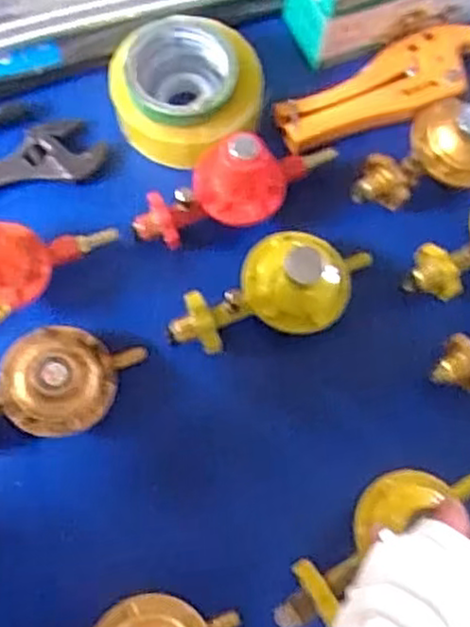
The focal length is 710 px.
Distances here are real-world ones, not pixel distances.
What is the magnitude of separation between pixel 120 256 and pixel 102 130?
0.402 ft

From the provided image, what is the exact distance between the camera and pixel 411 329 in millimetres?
571

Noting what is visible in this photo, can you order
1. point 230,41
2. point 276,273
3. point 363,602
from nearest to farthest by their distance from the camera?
point 363,602 → point 276,273 → point 230,41

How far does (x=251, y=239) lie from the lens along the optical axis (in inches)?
22.60

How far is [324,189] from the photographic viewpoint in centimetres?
60.0

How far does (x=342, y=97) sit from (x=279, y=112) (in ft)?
0.196

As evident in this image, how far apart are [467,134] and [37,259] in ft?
1.200

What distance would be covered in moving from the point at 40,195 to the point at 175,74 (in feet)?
0.542

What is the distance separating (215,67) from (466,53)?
241 mm

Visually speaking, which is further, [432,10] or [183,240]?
[432,10]

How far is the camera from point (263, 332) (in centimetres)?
55.9

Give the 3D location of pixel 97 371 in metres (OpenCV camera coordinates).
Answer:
(-0.102, 0.043, 0.539)

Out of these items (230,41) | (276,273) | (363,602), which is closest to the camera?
(363,602)

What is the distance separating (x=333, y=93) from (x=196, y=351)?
27.0cm

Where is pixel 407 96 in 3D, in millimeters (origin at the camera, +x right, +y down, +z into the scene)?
(157, -197, 627)

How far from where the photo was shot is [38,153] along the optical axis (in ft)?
2.007

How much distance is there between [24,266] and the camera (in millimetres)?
550

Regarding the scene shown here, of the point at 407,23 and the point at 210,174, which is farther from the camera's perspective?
the point at 407,23

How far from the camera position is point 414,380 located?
56.3 cm

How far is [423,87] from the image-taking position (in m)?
0.629

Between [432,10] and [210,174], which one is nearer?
[210,174]

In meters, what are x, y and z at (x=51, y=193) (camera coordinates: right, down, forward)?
(-0.156, -0.103, 0.609)

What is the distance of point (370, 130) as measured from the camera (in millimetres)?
626
